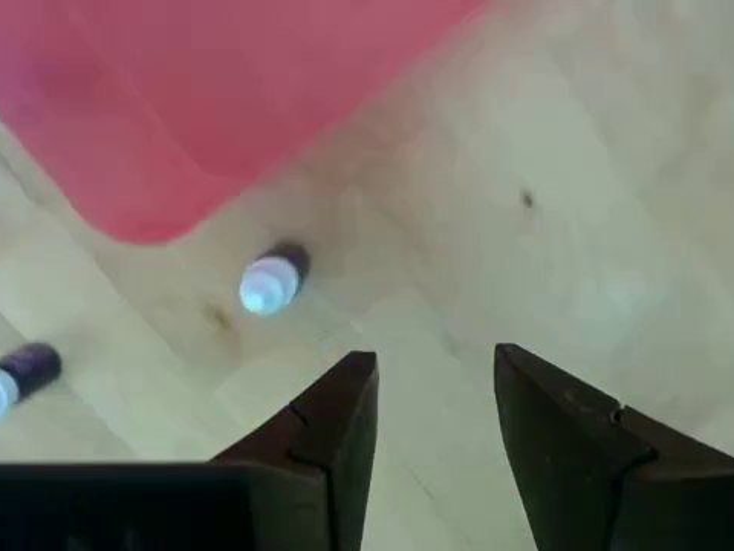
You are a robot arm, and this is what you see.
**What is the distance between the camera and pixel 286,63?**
The depth is 0.174m.

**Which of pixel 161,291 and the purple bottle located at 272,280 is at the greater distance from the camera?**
Pixel 161,291 is the farther one.

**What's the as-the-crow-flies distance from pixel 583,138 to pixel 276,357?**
I'd say 0.146m.

